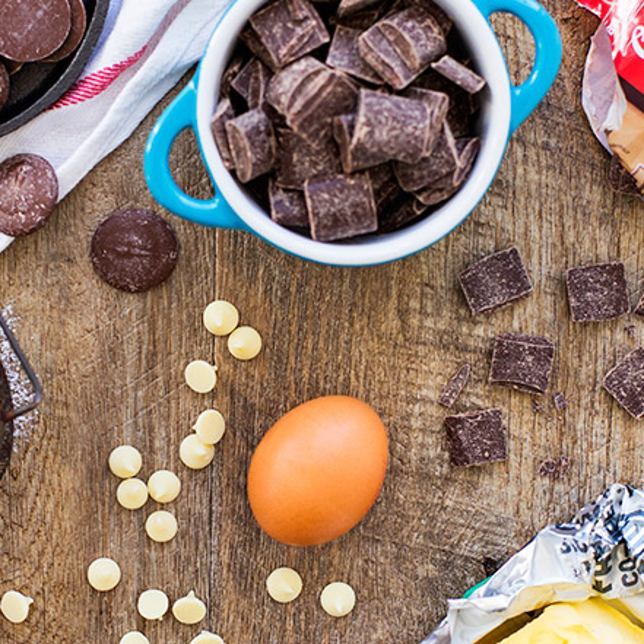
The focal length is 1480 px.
### What width must the gripper clear to close on the single chocolate disc on wood at x=135, y=250? Answer in a sentence.
The single chocolate disc on wood at x=135, y=250 measures 0.031 m across.

### Can you estimate how far the bowl handle at x=539, y=37 is from the single chocolate disc on wood at x=135, y=250? Answer in a sentence.
The straight-line distance between the single chocolate disc on wood at x=135, y=250 and the bowl handle at x=539, y=37 is 0.159 m.

